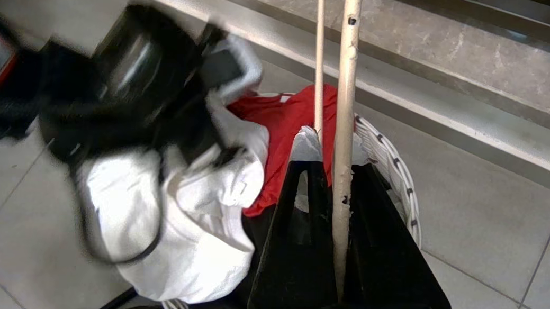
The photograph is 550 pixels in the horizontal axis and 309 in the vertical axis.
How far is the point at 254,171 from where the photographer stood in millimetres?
397

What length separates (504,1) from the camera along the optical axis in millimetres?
463

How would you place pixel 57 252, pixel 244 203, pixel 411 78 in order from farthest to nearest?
pixel 57 252 > pixel 411 78 > pixel 244 203

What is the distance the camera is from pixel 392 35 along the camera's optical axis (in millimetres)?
546

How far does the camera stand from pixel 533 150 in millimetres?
579

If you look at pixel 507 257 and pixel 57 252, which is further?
pixel 57 252

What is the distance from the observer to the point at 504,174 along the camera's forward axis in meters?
0.682

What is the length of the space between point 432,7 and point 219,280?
500mm

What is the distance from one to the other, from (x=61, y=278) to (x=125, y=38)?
33.81 inches

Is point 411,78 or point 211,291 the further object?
point 411,78

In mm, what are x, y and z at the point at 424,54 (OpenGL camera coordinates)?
(233, 156, -523)

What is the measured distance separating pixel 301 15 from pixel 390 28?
15.4cm

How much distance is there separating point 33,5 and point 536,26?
1443mm

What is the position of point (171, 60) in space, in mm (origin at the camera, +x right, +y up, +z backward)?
(-71, 65, -244)

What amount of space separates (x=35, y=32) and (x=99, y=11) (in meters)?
0.240

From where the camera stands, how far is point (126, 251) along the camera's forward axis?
0.387 metres

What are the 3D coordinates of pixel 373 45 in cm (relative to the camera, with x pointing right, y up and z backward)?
(16.2, 17.9, -55.3)

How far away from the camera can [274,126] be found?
0.433 m

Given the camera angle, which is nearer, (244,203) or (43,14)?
(244,203)

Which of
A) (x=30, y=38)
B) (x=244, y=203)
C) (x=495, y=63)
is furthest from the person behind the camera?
(x=30, y=38)

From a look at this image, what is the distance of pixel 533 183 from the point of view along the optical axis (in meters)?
0.656

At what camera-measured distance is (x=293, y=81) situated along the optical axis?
86.8cm

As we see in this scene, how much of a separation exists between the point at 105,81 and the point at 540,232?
77.2 centimetres
